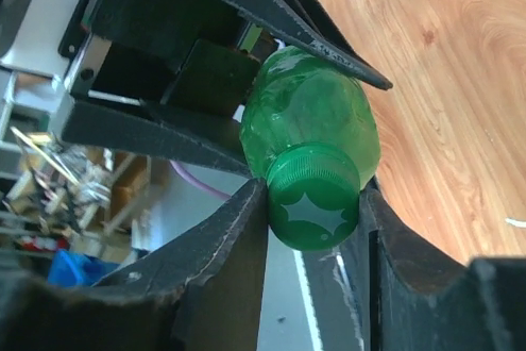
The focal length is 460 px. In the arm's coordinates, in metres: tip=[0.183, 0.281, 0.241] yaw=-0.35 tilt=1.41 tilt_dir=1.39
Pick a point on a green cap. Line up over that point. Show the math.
Green cap: pixel (312, 172)
Spot straight below the gripper: (314, 192)
Error right in the image ≈ 0.013 m
Error up in the image ≈ 0.000 m
Image right, in the arm's axes = (cos(yaw), sin(yaw)) = (cos(-0.35), sin(-0.35)) = (0.939, -0.343)
Image up, in the arm's axes = (-sin(yaw), cos(yaw)) = (0.343, 0.939)
Move = error right × image right + error up × image up = 0.013 × (0.939, -0.343) + 0.000 × (0.343, 0.939) = (0.012, -0.004) m
Target = tip + move = (0.183, 0.281) + (0.012, -0.004) = (0.195, 0.277) m
Length of the move = √(0.012² + (-0.004)²) = 0.013 m
Lined up already (within 0.02 m)? 0.013 < 0.02, so yes
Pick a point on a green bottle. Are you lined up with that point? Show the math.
Green bottle: pixel (309, 140)
Spot straight below the gripper: (314, 192)
Error right in the image ≈ -0.002 m
Error up in the image ≈ 0.020 m
Image right, in the arm's axes = (cos(yaw), sin(yaw)) = (cos(-0.35), sin(-0.35)) = (0.939, -0.343)
Image up, in the arm's axes = (-sin(yaw), cos(yaw)) = (0.343, 0.939)
Move = error right × image right + error up × image up = -0.002 × (0.939, -0.343) + 0.020 × (0.343, 0.939) = (0.005, 0.019) m
Target = tip + move = (0.183, 0.281) + (0.005, 0.019) = (0.188, 0.300) m
Length of the move = √(0.005² + 0.019²) = 0.01965 m
Lined up (within 0.02 m)? 0.01965 < 0.02, so yes
